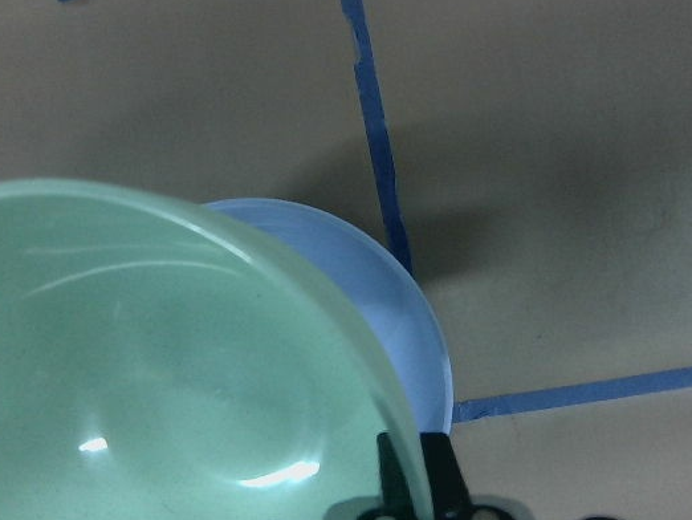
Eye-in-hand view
What's the range from the camera to the point at (436, 143)? -> 0.288 metres
camera to the point at (652, 264) distance pls -> 0.284 metres
In three-dimensional space, how far apart are the point at (292, 27) and the point at (656, 171)? -> 0.183 metres
Let me know the depth of the point at (247, 143). -> 0.298 metres
Checking: how far is the point at (16, 151) from my camera right now? -> 0.311 metres
What's the camera depth reading for the point at (530, 492)? -> 0.304 metres
How far off is the point at (436, 143) from the point at (16, 151)? -> 0.208 metres
